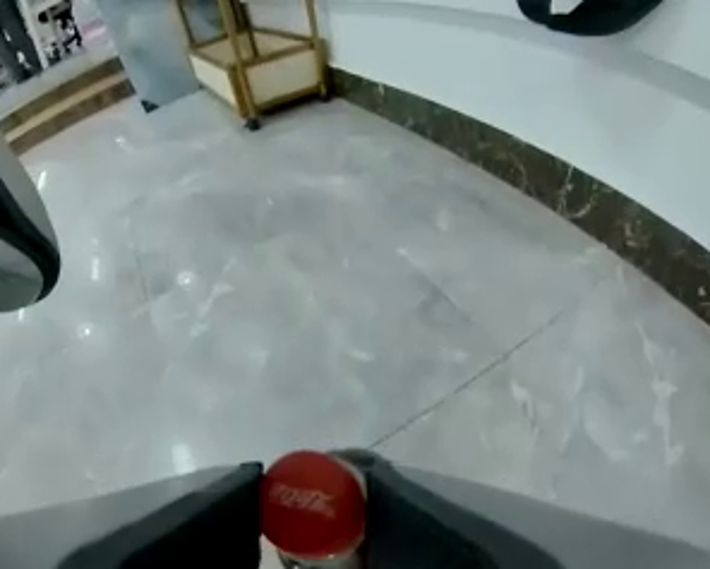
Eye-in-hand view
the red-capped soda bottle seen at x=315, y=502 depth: 9.5 cm.
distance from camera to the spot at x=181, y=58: 125.5 cm.
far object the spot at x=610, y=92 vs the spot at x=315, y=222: The spot at x=315, y=222.
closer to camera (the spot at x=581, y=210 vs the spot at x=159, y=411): The spot at x=159, y=411.
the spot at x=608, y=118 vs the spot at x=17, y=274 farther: The spot at x=608, y=118.
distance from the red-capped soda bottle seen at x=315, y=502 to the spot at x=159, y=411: 43.9 cm.
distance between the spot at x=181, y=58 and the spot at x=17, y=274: 161.6 cm.
